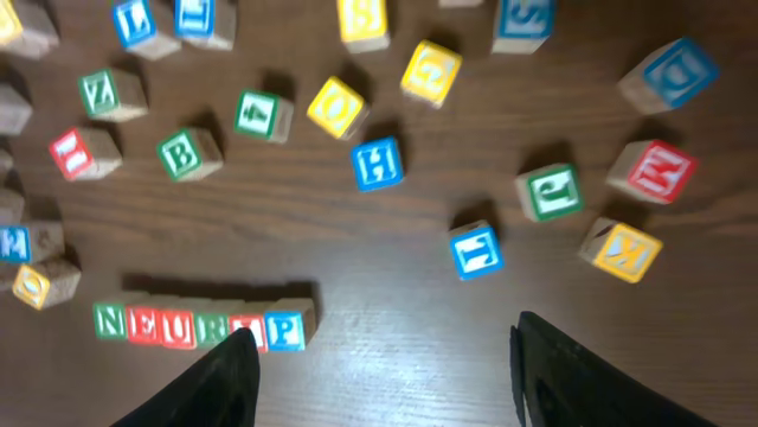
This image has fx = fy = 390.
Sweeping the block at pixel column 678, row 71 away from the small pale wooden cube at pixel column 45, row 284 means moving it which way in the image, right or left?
Right
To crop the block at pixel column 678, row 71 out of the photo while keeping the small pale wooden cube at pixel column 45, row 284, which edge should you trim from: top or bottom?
Top
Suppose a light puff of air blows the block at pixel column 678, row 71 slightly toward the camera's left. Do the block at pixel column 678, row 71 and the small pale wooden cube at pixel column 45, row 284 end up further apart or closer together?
Closer together
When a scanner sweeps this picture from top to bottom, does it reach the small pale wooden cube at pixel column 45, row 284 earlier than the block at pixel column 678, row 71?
No
